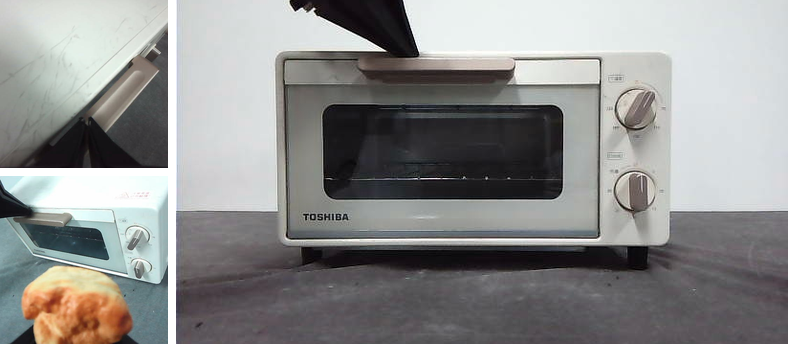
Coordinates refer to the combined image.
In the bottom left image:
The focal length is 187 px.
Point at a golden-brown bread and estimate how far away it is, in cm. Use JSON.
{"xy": [77, 317], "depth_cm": 7.7}
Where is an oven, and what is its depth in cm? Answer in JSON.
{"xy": [110, 229], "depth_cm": 31.1}
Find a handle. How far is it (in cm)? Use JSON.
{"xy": [44, 218], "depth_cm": 34.6}
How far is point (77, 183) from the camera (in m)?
0.35
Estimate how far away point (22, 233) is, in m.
0.50
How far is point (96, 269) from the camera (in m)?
0.44
